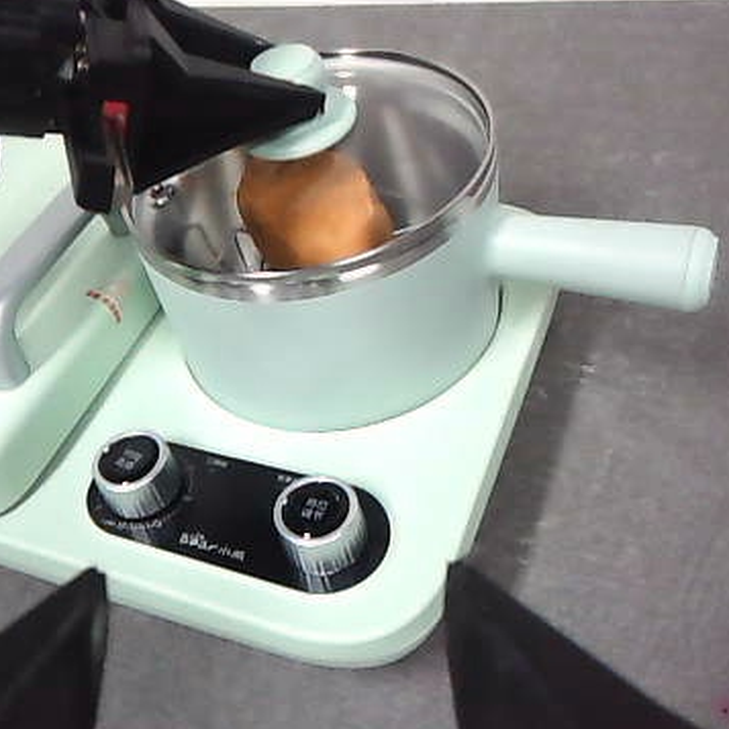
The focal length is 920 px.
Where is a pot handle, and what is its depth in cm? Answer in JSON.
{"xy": [650, 264], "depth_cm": 33.9}
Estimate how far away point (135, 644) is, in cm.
40.7
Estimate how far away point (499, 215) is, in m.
0.370
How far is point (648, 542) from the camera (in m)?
0.388
